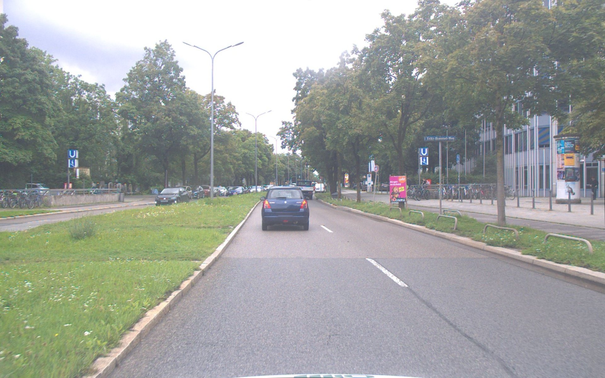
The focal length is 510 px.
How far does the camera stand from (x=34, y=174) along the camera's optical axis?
55.7 meters

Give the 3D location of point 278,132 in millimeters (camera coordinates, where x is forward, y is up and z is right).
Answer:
(62407, 6211, -3622)

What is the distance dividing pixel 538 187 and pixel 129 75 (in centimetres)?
4799

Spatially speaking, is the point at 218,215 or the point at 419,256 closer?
the point at 419,256

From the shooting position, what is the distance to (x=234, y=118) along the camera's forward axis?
77.0 meters

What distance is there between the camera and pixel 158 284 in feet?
21.6

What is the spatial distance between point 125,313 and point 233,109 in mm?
75350

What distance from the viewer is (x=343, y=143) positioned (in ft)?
112

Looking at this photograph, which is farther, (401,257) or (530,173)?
(530,173)

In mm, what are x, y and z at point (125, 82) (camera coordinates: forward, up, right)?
(61680, 11959, -22023)

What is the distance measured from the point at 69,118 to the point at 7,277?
54373 mm

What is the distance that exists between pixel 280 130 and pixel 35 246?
51.6 metres

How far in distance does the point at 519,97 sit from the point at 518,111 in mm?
3639

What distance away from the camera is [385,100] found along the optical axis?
935 inches

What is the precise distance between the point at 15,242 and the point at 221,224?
8.24 m

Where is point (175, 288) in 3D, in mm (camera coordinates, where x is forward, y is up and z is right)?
(6789, -1299, -1762)

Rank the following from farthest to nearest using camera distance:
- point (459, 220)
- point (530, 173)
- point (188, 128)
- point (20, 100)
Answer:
point (188, 128) → point (530, 173) → point (20, 100) → point (459, 220)

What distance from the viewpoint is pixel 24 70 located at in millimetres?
42009

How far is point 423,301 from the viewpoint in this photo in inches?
277

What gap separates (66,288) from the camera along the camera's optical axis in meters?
6.25

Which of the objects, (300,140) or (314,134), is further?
(300,140)

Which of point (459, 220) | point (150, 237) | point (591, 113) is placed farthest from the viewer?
point (591, 113)

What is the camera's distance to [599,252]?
9523mm
